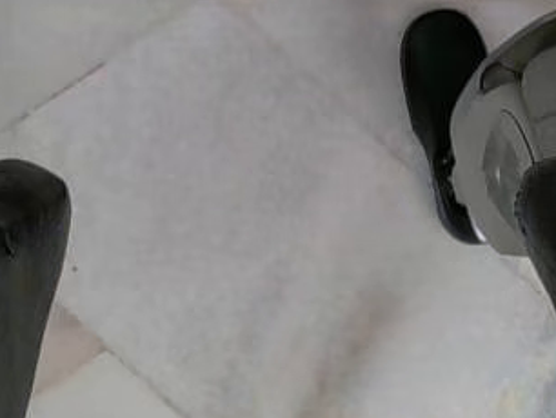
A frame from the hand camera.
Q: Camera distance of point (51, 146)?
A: That's 64.7 cm.
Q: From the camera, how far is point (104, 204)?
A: About 65.7 cm.
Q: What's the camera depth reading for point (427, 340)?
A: About 66.6 cm from the camera.
